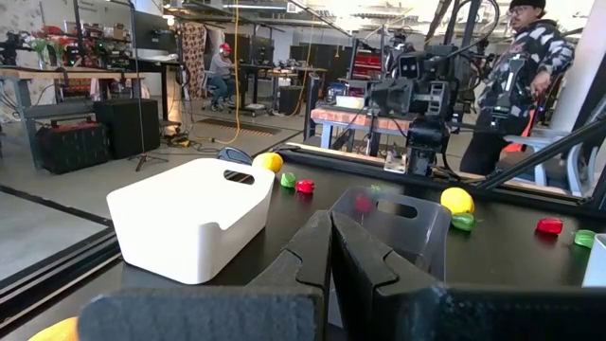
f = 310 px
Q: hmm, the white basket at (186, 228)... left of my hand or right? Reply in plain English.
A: I'm going with left.
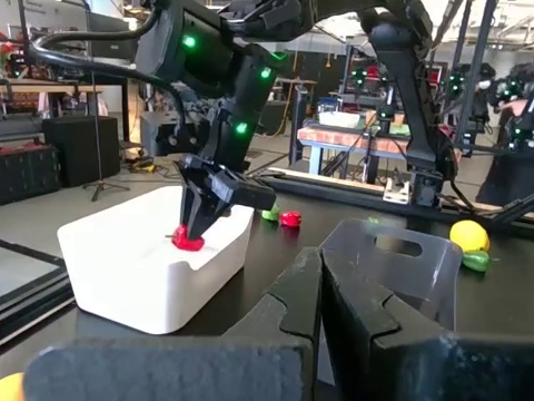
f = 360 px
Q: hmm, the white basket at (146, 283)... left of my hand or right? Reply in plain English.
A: I'm going with left.
